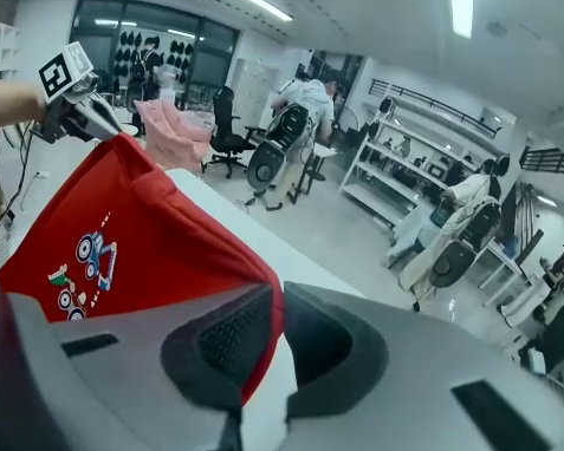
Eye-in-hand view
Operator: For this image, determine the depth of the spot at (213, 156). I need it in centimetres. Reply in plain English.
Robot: In this image, the depth of the spot at (213, 156) is roughly 246 centimetres.
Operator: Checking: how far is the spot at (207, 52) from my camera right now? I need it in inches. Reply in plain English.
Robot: From the viewpoint of this photo, the spot at (207, 52) is 106 inches away.
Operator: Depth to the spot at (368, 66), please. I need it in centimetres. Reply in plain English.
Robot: Relative to the camera, the spot at (368, 66) sits at a depth of 559 centimetres.
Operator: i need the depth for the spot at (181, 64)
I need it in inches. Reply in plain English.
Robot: The camera is separated from the spot at (181, 64) by 101 inches.
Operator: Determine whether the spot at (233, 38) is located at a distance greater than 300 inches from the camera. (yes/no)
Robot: No.
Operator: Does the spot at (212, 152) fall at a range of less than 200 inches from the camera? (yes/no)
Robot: Yes.
